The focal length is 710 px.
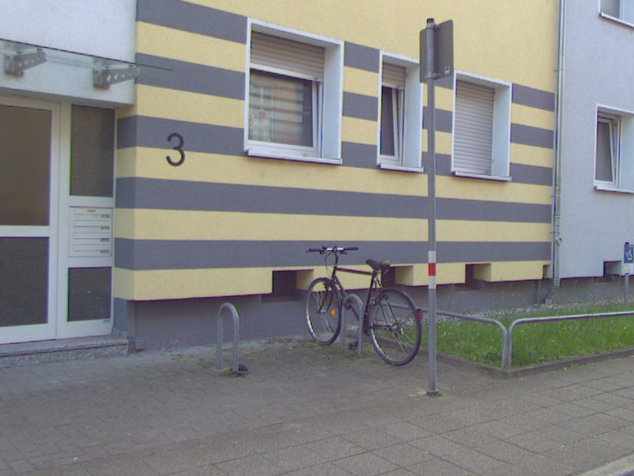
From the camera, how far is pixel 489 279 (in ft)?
33.1

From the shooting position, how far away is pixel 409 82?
908 cm

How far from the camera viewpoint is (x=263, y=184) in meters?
7.46

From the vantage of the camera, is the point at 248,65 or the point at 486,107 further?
the point at 486,107

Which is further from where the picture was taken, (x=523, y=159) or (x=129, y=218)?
(x=523, y=159)

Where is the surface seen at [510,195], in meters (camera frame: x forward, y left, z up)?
(10.11, -2.82, 0.59)

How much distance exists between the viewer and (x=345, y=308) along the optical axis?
7118 millimetres

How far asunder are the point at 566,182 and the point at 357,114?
447 centimetres

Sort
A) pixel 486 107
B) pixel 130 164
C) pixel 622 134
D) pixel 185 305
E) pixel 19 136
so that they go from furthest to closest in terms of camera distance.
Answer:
pixel 622 134 > pixel 486 107 > pixel 19 136 > pixel 185 305 > pixel 130 164

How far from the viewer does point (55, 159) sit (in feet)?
21.7

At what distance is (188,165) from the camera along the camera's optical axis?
696cm

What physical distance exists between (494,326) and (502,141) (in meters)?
3.35

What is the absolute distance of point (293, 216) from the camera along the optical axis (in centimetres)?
775

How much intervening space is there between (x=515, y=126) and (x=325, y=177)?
11.9ft

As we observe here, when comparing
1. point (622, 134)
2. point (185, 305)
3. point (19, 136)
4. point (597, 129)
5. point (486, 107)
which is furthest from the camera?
point (622, 134)

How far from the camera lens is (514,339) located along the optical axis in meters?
6.97

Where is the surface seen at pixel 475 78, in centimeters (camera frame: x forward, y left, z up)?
(988, -225, 218)

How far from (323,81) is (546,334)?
148 inches

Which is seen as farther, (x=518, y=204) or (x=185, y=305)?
(x=518, y=204)

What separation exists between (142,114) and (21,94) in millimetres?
1038

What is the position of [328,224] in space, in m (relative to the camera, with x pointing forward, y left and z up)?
(8.06, -0.14, 0.15)

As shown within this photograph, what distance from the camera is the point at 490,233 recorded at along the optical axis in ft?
32.4

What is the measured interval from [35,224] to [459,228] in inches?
210
